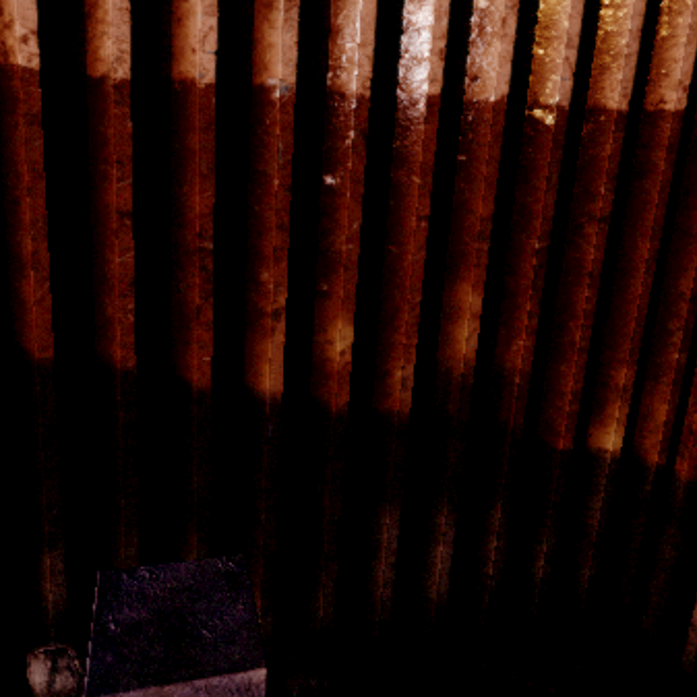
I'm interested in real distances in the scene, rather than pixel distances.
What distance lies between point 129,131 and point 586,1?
3.23m

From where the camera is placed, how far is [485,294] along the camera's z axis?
5.01m

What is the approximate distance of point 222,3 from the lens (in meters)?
3.74

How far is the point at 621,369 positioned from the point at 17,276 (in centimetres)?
466

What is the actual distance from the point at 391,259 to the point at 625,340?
7.20ft

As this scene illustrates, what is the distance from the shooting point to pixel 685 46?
464 centimetres

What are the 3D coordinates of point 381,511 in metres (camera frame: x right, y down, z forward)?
(0.26, 1.25, 5.52)

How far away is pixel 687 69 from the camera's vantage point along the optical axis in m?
4.72

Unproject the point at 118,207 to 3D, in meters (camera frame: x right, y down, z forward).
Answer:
(-1.43, -0.90, 4.02)

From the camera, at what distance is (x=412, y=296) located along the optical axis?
481 cm

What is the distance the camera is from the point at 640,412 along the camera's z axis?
19.7 ft

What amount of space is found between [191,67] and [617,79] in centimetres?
303

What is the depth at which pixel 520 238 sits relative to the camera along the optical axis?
4.98 m

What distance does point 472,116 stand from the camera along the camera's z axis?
4506mm

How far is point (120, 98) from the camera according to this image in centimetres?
378

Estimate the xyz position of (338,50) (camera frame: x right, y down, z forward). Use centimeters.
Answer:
(-7, -196, 409)

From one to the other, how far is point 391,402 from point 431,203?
1.55 metres
